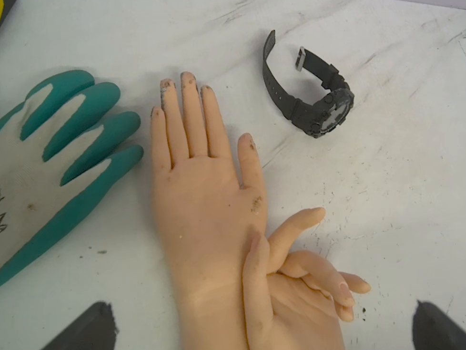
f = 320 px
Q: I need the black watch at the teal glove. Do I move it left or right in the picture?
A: Left
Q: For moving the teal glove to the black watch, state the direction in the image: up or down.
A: Up
